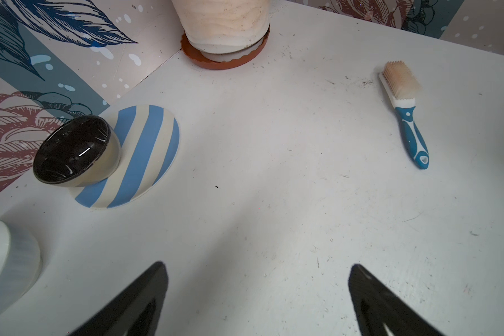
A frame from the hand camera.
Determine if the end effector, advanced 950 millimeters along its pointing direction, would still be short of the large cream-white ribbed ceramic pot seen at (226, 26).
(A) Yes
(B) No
B

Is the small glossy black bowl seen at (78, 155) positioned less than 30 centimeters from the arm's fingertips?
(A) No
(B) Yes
A

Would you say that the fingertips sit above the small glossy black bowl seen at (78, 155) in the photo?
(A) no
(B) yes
A

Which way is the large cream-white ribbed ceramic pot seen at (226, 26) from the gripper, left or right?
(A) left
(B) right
A

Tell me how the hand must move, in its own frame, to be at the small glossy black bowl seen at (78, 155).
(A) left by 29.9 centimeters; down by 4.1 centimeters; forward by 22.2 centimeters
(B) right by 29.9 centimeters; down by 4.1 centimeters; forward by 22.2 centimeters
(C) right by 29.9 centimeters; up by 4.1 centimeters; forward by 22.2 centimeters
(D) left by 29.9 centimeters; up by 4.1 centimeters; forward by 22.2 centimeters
A

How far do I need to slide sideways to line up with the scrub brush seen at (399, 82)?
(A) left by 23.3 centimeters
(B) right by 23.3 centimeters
B

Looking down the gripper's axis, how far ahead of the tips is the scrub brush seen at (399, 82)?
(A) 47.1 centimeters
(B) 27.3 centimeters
B

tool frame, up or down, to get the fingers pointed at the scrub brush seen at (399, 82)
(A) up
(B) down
A

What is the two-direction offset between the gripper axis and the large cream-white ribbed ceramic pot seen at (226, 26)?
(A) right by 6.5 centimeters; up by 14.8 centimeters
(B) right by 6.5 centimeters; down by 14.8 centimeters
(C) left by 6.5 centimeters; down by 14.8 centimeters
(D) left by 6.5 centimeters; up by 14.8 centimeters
D

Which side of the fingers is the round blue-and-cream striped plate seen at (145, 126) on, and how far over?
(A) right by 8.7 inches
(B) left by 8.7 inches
B

